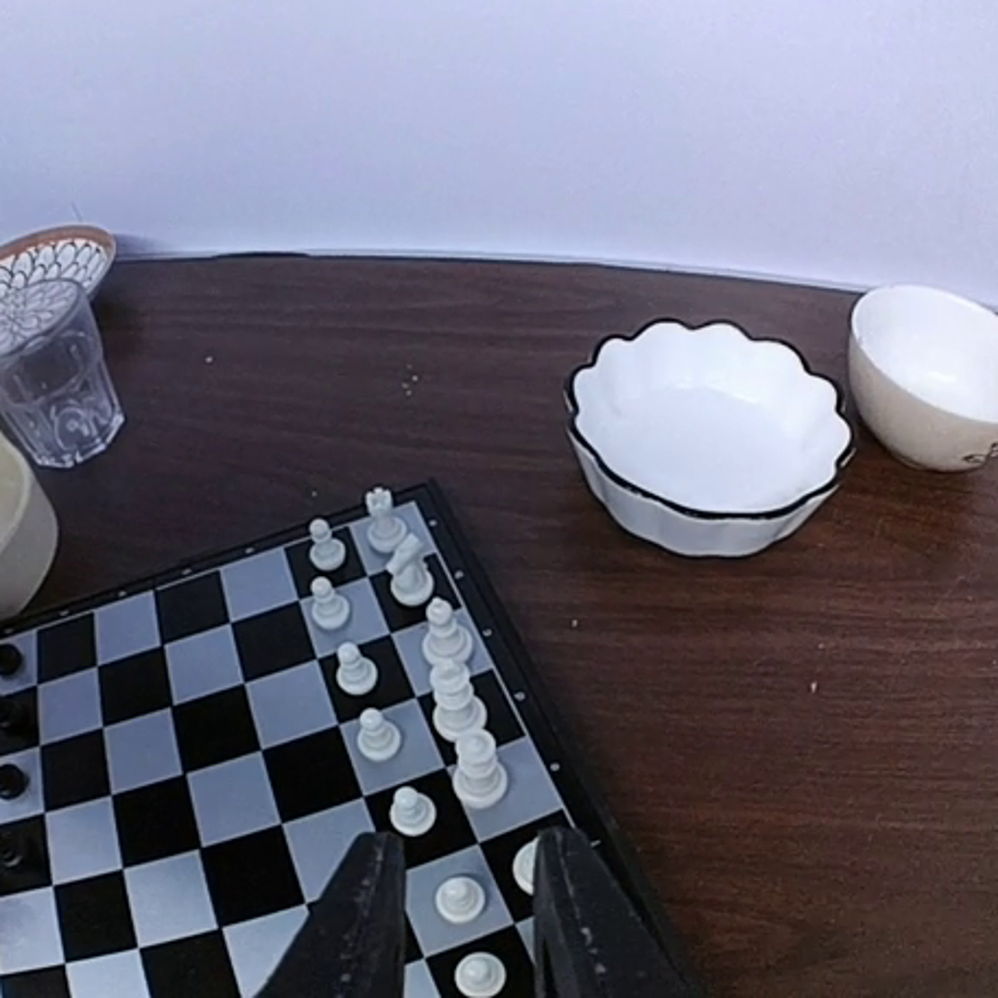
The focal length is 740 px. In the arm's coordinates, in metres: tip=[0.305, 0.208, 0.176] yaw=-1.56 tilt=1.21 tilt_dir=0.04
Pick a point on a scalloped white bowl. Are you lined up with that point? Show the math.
Scalloped white bowl: at (713, 442)
Where the gripper would land, going straight down: (518, 978)
Offset right in the picture ≈ 0.115 m
Offset up in the picture ≈ 0.246 m
Picture right, in the arm's axes = (cos(yaw), sin(yaw)) = (cos(-1.56), sin(-1.56)) = (0.011, -1.000)
Picture up, in the arm's axes = (-sin(yaw), cos(yaw)) = (1.000, 0.011)
Move = offset right · picture right + offset up · picture up = 0.115 · (0.011, -1.000) + 0.246 · (1.000, 0.011) = (0.247, -0.112) m
Goal = tip + move = (0.305, 0.208) + (0.247, -0.112) = (0.552, 0.096) m
Length of the move = √(0.247² + (-0.112)²) = 0.271 m
Lined up (within 0.02 m)? 0.271 ≥ 0.02, so no
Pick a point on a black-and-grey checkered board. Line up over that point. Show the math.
Black-and-grey checkered board: at (202, 791)
Where the gripper would land, going straight down: (518, 978)
Offset right in the picture ≈ -0.115 m
Offset up in the picture ≈ 0.066 m
Picture right, in the arm's axes = (cos(yaw), sin(yaw)) = (cos(-1.56), sin(-1.56)) = (0.011, -1.000)
Picture up, in the arm's axes = (-sin(yaw), cos(yaw)) = (1.000, 0.011)
Move = offset right · picture right + offset up · picture up = -0.115 · (0.011, -1.000) + 0.066 · (1.000, 0.011) = (0.065, 0.116) m
Goal = tip + move = (0.305, 0.208) + (0.065, 0.116) = (0.370, 0.324) m
Length of the move = √(0.065² + 0.116²) = 0.133 m
Lined up before moving (within 0.02 m)? 0.133 ≥ 0.02, so no
